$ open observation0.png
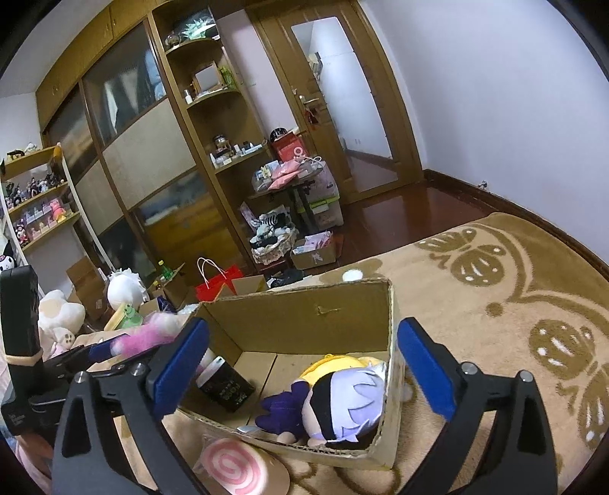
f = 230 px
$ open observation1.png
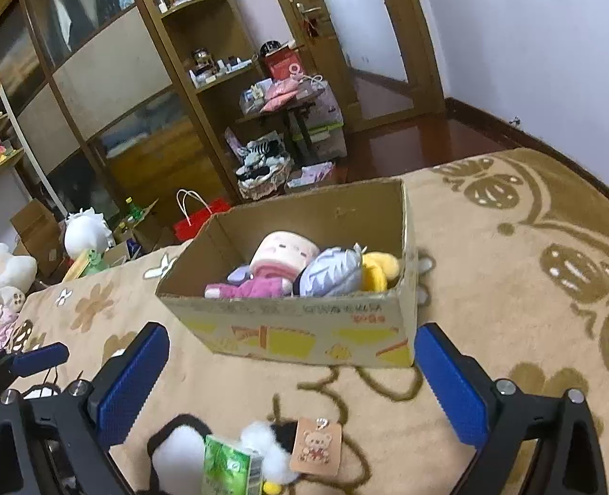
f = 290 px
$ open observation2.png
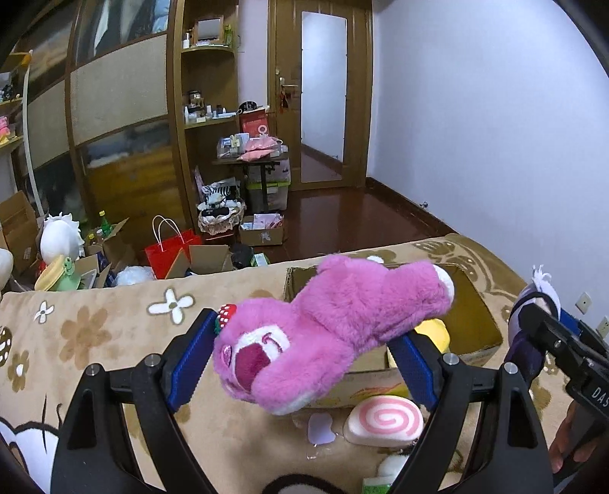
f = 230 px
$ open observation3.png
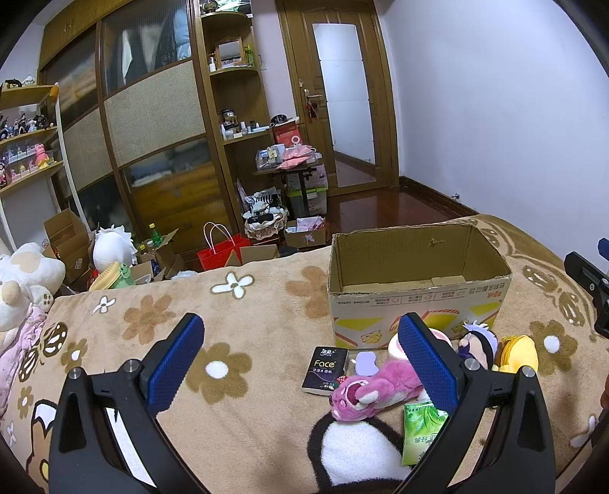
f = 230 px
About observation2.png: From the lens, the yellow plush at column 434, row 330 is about 0.9 feet away.
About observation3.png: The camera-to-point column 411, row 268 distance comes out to 1.2 feet.
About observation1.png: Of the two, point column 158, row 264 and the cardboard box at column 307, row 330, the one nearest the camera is the cardboard box at column 307, row 330.
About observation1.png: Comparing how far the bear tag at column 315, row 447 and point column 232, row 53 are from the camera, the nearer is the bear tag at column 315, row 447.
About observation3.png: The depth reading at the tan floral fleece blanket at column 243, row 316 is 1.3 feet.
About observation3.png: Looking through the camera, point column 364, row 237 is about 1.2 feet away.
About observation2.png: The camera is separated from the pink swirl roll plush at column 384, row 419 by 0.6 feet.
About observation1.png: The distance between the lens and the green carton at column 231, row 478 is 0.6 feet.
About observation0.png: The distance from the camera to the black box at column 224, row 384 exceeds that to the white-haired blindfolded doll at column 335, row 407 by 0.3 feet.
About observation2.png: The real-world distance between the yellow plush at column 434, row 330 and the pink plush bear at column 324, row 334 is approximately 0.9 feet.
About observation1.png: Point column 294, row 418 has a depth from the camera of 0.8 feet.
